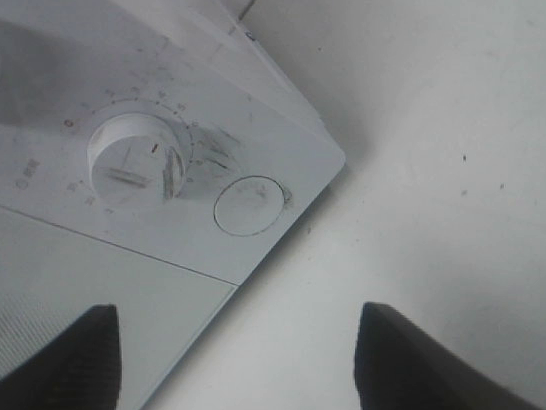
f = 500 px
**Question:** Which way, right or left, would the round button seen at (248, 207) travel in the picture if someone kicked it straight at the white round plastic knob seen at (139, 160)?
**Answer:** left

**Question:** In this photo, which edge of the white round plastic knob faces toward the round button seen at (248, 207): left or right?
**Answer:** right

